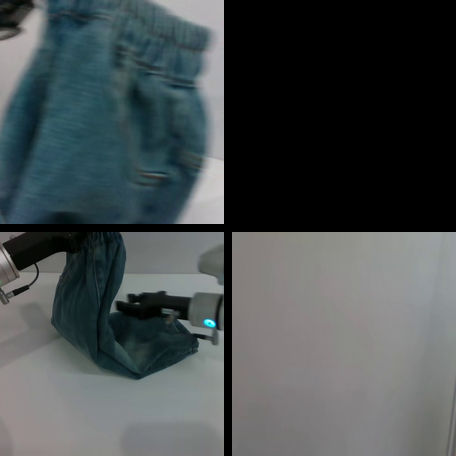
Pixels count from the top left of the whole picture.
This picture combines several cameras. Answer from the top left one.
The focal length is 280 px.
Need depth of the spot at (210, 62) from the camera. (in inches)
approx. 13.3 inches
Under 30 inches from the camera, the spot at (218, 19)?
yes
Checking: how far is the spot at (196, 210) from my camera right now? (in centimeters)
approx. 34.3 centimeters
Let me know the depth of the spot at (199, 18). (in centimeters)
approx. 31.7 centimeters
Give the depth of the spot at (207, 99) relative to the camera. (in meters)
approx. 0.370 meters
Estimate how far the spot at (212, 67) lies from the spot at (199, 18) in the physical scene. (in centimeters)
approx. 6.0 centimeters
